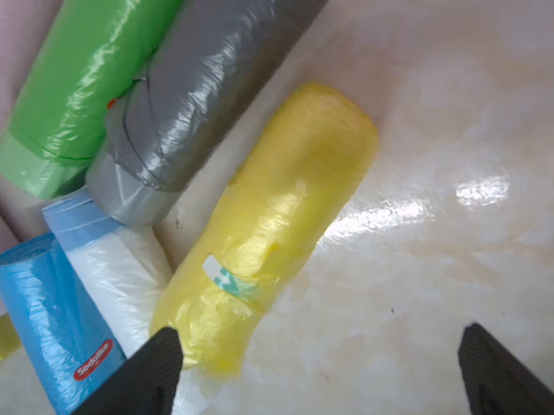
If I tell the robot to shift its gripper leftward in the camera frame, will that help it reach the grey roll at <208, 66>? Yes.
Turning the photo upside down by flipping it top to bottom, on which side would the white roll at <120, 268> appear, left or right? Left.
If the yellow roll at <281, 213> were nudged slightly rightward in the image, would it get farther sideways from the white roll at <120, 268>? Yes.
If you cropped rows off the bottom of the photo one at a time, which of the grey roll at <208, 66> or the white roll at <120, 268> would disappear first? The white roll.
